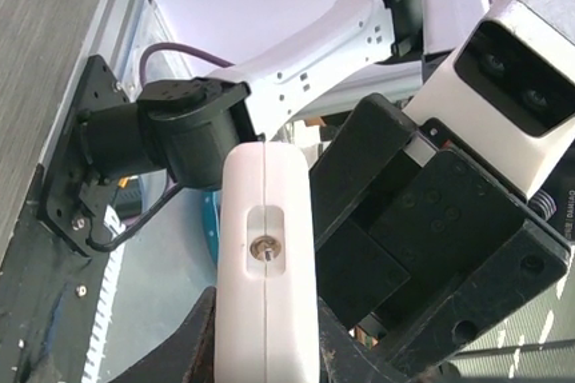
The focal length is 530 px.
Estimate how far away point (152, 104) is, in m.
0.407
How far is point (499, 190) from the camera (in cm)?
18.8
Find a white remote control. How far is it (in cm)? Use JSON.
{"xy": [266, 342], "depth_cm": 8.0}
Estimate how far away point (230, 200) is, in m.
0.095
